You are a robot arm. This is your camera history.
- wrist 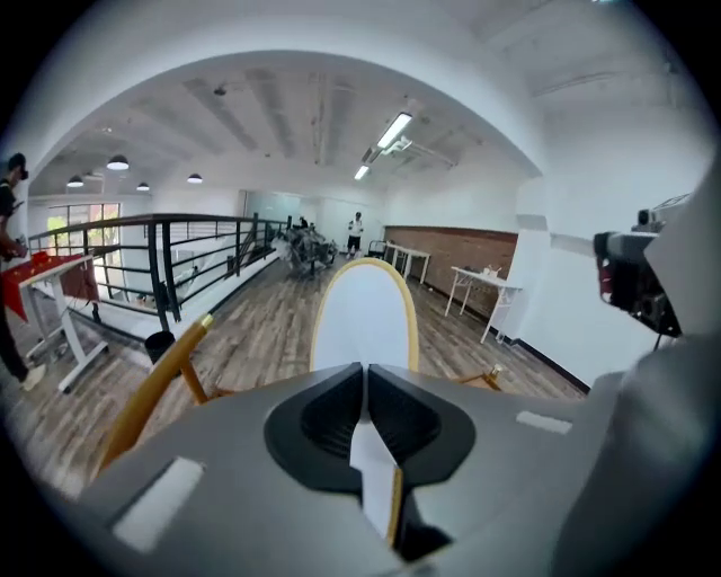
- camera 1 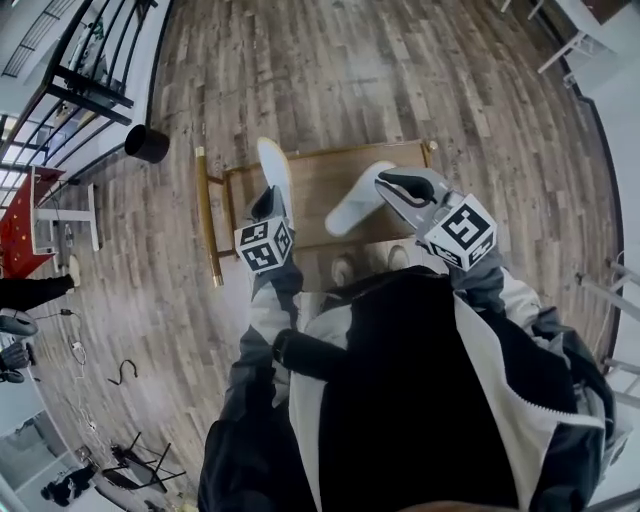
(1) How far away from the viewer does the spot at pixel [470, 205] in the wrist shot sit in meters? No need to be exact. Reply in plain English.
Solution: Roughly 2.6 m from the viewpoint.
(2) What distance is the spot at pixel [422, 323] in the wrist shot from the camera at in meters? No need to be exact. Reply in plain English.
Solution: 2.1 m from the camera.
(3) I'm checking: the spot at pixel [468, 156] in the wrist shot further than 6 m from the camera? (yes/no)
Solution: No
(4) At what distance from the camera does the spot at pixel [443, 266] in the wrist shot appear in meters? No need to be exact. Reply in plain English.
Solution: 3.4 m.
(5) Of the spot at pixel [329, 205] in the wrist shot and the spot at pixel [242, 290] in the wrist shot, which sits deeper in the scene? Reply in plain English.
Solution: the spot at pixel [329, 205] in the wrist shot
